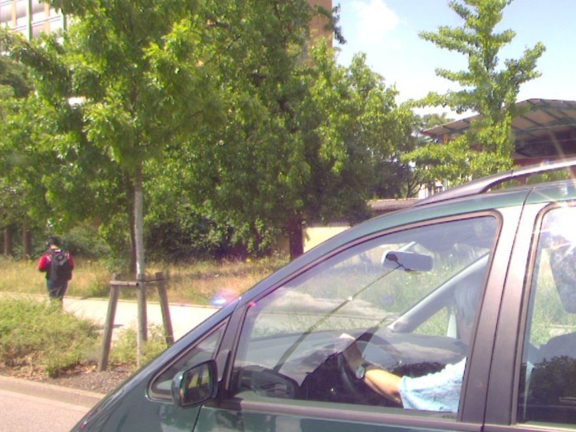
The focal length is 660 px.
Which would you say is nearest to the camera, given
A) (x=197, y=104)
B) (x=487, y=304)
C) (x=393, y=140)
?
(x=487, y=304)

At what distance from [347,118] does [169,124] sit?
9.74 m

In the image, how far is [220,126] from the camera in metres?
8.97

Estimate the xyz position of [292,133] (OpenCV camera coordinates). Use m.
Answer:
(0.25, -2.70, 23.27)

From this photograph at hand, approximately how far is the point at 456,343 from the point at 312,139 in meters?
17.1

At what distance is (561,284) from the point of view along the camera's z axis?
160cm

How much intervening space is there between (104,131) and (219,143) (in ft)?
49.4

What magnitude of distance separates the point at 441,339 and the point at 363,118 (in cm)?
1421

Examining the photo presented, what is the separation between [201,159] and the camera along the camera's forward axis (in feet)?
72.6

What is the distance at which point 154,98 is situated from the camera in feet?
26.4

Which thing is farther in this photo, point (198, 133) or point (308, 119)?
point (308, 119)

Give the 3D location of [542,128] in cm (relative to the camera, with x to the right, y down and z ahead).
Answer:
(1664, -562, 4127)

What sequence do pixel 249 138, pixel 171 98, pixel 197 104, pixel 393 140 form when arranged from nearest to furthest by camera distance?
pixel 171 98
pixel 197 104
pixel 393 140
pixel 249 138

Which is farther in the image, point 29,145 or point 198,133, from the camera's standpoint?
point 29,145

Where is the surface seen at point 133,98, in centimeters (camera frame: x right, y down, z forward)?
(-180, -136, 862)

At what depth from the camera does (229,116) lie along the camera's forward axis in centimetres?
910

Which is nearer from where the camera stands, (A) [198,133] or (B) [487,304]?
(B) [487,304]

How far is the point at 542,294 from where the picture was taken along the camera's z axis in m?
1.55

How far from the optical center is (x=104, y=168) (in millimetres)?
8553

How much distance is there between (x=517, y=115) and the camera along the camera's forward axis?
1568 centimetres

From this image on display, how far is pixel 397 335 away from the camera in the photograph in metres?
3.37

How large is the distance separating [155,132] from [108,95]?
0.64 m

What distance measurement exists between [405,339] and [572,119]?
156 ft
